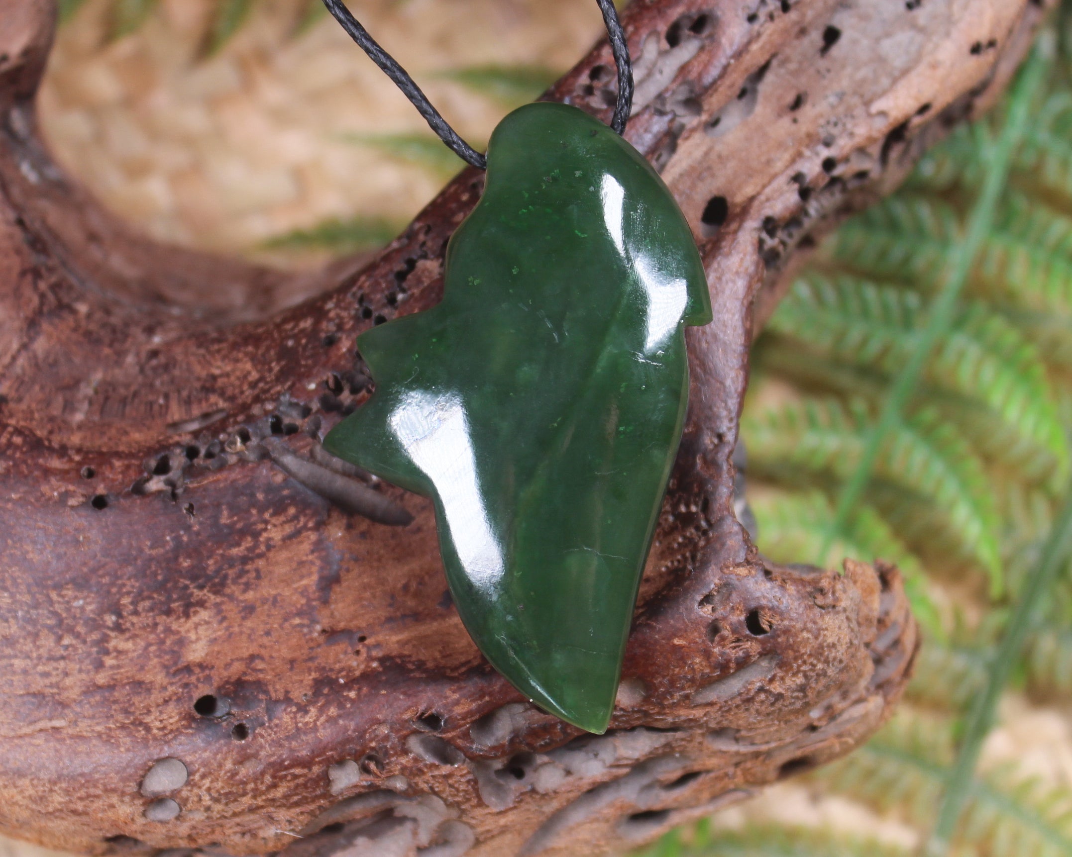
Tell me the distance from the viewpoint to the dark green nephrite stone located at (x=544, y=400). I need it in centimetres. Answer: 14.3
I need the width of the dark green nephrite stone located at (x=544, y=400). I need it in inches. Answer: 1.1
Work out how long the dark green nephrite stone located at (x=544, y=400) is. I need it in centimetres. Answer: 5.5
